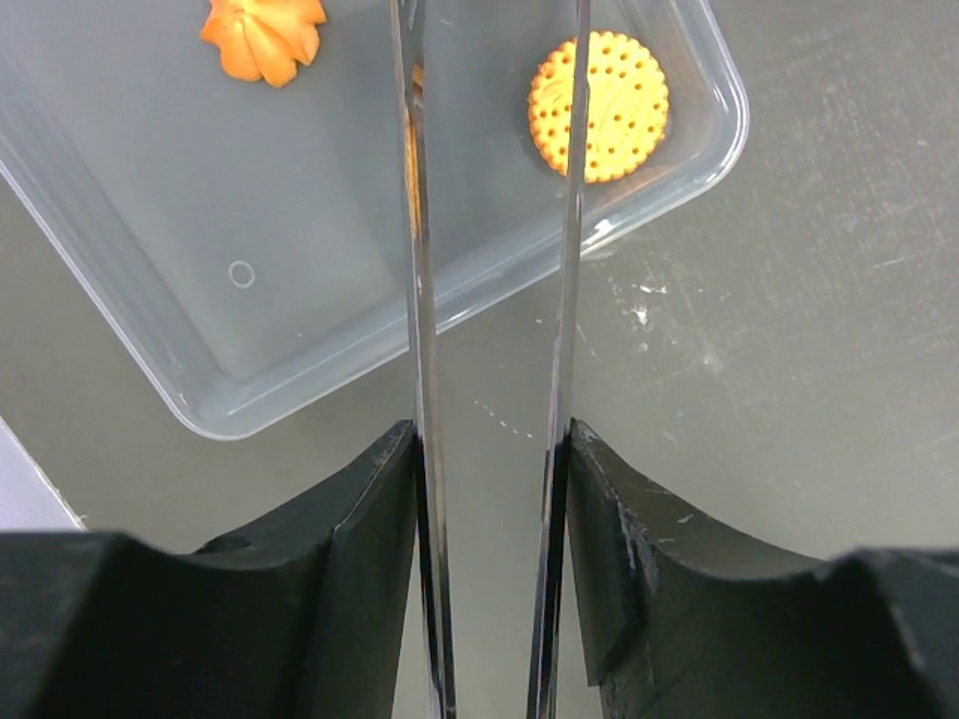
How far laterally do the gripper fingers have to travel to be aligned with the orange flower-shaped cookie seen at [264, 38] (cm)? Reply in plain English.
Roughly 7.8 cm to the left for the orange flower-shaped cookie seen at [264, 38].
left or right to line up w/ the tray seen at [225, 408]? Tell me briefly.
Left.
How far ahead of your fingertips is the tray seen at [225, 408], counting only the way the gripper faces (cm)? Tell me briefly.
6.1 cm.
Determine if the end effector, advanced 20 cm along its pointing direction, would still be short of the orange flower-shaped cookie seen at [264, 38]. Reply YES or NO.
NO
